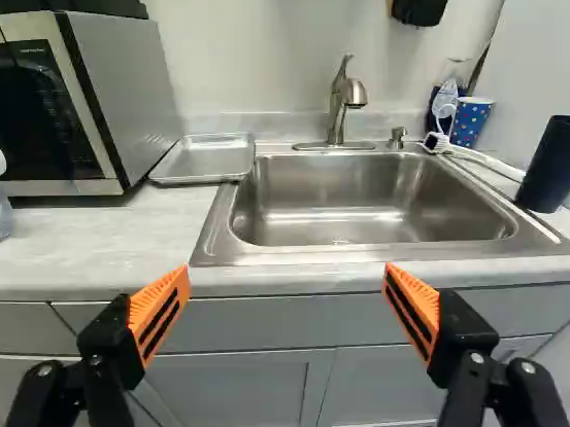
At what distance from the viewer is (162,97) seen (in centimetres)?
65.5

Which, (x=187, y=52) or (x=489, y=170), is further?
(x=187, y=52)

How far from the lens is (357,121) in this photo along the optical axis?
0.815 metres

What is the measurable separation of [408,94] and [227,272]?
807 millimetres

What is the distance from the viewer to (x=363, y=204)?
0.807m

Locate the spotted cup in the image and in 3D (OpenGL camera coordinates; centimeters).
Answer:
(471,123), at (51.4, 24.7, -67.4)

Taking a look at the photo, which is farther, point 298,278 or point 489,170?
point 489,170

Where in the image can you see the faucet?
(336,106)

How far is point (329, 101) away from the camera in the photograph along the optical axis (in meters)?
0.796

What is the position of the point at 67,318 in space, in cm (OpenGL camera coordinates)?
(-33.8, -16.3, -37.4)

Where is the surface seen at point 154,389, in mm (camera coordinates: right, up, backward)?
(-290, -391, -537)

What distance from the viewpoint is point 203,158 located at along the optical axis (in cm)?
67.9

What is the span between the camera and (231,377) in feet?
1.683

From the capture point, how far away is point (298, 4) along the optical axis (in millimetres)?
654

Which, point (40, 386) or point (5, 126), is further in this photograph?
point (5, 126)

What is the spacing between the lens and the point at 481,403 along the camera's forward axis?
8.7cm

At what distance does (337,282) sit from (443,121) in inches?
26.73

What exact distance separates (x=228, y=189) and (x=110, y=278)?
0.916ft

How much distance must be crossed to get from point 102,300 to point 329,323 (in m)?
0.351

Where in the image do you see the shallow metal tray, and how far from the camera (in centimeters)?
(205, 158), 67.9 centimeters

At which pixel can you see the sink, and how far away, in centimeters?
(376, 199), 80.0 centimeters

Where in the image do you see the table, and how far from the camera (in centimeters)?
(89, 235), 42.4 centimeters

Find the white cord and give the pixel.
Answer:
(487,161)
